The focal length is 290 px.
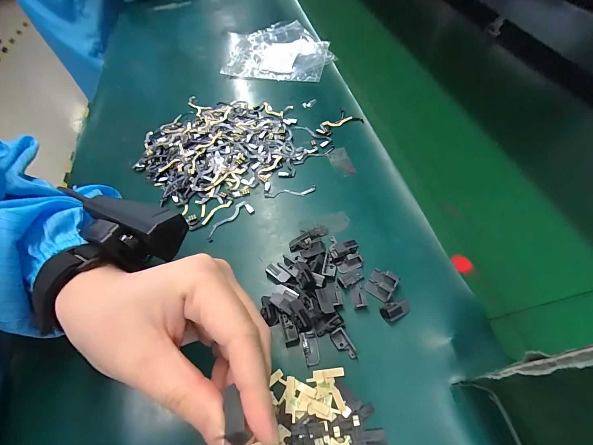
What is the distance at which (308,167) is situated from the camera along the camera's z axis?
318 mm

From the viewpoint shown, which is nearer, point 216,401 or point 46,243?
point 216,401

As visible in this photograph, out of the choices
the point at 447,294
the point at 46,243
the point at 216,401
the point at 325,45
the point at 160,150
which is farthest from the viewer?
the point at 325,45

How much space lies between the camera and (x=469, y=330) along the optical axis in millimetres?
209

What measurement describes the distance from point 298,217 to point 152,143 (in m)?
0.21

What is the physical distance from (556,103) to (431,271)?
659 mm

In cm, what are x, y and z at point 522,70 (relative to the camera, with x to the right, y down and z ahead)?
(46.4, -31.2, 58.6)

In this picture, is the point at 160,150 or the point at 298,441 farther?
the point at 160,150

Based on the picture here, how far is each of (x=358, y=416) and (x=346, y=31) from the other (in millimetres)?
932

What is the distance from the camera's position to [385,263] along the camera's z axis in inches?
9.61

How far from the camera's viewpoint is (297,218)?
0.915 feet

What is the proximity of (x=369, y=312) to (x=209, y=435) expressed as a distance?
0.477 feet

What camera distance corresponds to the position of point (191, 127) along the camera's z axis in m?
0.36

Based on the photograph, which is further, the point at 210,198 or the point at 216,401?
the point at 210,198

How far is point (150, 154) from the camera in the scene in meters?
0.34

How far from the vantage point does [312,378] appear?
0.20 metres

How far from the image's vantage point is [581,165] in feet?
2.23

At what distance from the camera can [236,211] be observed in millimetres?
286

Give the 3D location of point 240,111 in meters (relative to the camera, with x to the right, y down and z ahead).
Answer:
(-0.074, -0.146, 0.376)

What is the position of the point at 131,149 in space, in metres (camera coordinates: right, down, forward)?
(-0.203, -0.090, 0.351)

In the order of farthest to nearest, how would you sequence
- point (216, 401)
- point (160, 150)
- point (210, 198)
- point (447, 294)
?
point (160, 150), point (210, 198), point (447, 294), point (216, 401)

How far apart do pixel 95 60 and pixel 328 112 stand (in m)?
0.80

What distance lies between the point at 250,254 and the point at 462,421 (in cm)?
19.3
